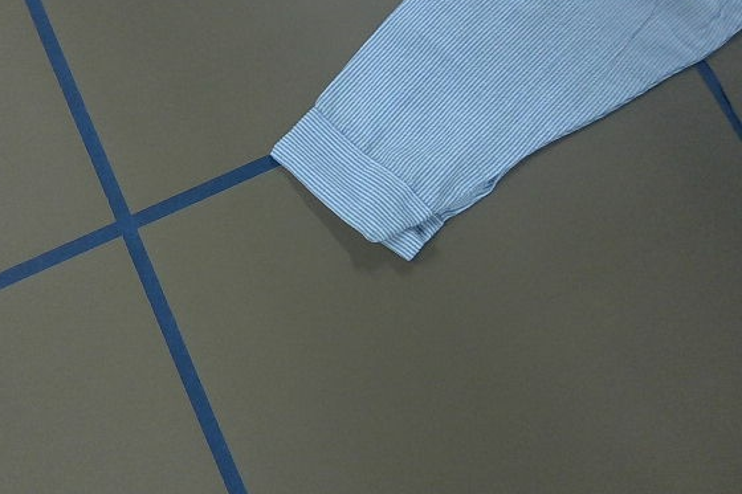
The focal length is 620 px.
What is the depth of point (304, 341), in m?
0.383
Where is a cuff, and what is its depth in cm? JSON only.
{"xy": [358, 187], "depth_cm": 39.4}
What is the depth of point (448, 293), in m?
0.392
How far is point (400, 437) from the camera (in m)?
0.373
